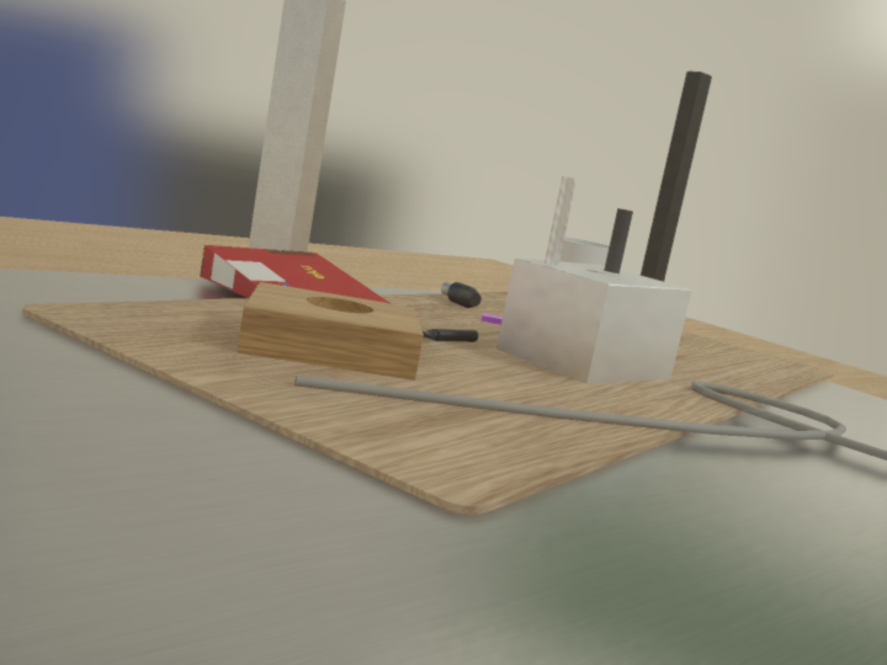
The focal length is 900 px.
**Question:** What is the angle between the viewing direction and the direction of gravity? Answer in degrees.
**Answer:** 79 degrees

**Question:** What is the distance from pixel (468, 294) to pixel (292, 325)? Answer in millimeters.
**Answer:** 243mm

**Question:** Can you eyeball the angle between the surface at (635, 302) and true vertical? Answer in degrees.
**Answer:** 0 degrees

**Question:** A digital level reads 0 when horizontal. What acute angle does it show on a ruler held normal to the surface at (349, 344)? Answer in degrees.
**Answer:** 0 degrees

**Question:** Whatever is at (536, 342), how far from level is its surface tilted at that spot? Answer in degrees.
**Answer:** 90 degrees

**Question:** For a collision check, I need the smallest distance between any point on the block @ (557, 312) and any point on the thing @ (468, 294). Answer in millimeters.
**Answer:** 92mm

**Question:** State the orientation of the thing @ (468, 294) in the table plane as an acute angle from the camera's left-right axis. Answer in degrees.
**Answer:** 56 degrees

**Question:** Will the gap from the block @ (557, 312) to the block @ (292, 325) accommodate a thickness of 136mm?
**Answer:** No

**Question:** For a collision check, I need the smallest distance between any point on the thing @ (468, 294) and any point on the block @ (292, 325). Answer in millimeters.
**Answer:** 158mm

